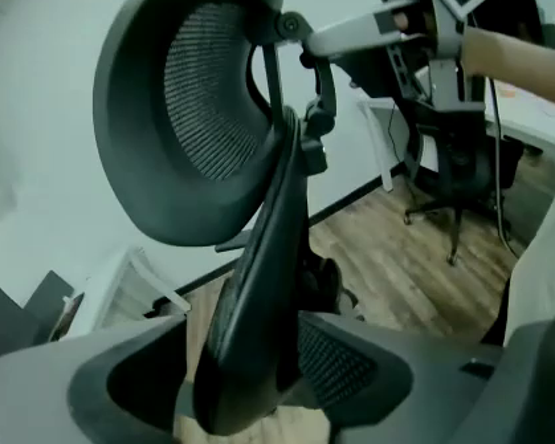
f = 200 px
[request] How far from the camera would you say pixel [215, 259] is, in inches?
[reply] 58.7 inches.
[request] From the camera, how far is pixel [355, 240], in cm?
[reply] 127.4 centimetres.
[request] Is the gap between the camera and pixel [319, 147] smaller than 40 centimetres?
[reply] Yes.
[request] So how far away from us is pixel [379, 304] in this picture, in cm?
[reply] 94.5 centimetres.
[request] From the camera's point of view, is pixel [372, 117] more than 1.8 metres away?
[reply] No.
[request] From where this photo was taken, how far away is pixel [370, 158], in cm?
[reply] 137.9 centimetres.
